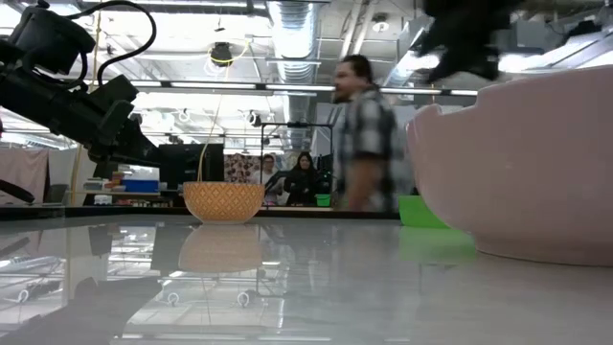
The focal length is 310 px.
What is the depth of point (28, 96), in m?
0.377
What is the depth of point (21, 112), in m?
0.387
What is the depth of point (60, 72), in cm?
42.1
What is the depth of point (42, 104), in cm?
38.6
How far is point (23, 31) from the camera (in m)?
0.395
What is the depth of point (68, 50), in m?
0.399
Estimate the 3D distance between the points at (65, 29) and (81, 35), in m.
0.018
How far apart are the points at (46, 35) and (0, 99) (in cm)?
9.3
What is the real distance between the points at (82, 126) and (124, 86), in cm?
8.0
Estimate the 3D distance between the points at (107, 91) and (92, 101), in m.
0.025
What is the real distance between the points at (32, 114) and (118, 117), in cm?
11.7
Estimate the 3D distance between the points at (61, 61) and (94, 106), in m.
0.063
